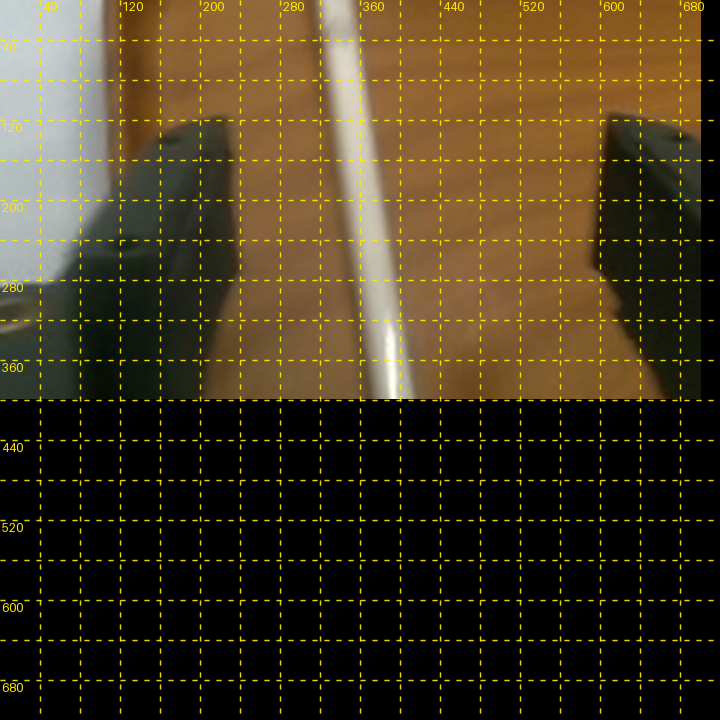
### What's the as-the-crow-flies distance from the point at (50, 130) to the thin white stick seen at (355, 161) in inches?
about 2.2 inches

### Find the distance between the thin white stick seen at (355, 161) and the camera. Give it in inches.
about 5.4 inches

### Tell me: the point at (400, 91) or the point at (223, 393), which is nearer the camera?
the point at (223, 393)

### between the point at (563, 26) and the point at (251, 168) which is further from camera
the point at (563, 26)

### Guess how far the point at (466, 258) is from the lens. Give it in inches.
about 5.3 inches

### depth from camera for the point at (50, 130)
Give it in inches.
about 5.4 inches

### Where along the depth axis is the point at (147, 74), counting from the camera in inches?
about 5.5 inches

